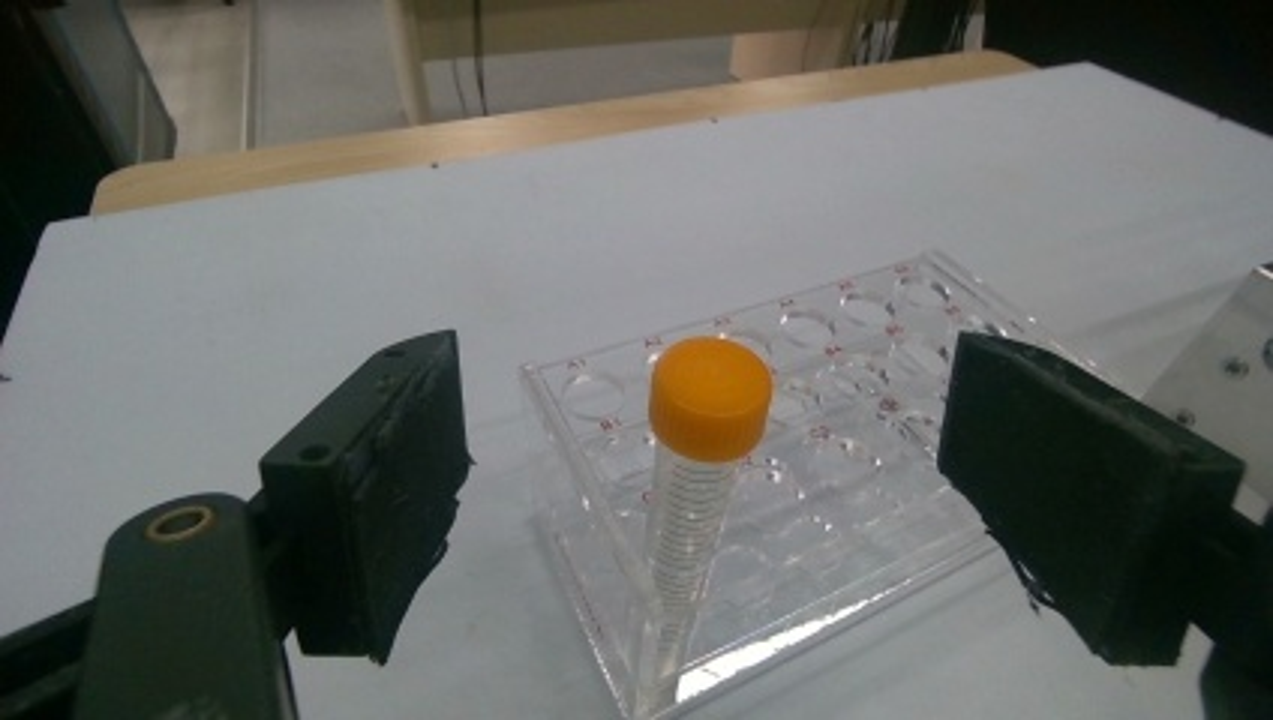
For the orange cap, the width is 19 millimeters.
